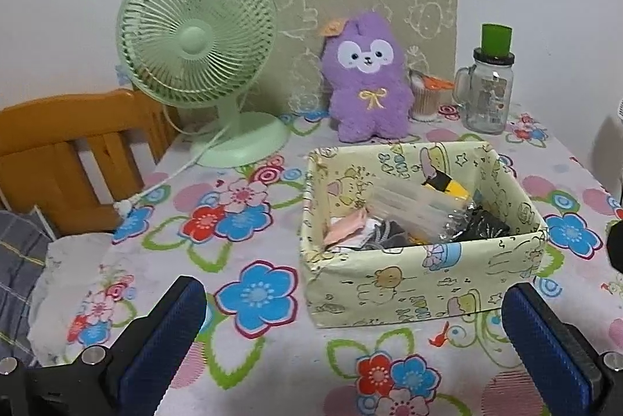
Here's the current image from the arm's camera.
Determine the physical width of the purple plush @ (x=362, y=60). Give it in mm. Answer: 124
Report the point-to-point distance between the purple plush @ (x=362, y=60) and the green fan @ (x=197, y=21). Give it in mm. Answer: 274
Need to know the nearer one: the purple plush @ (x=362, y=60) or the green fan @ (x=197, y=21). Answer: green fan
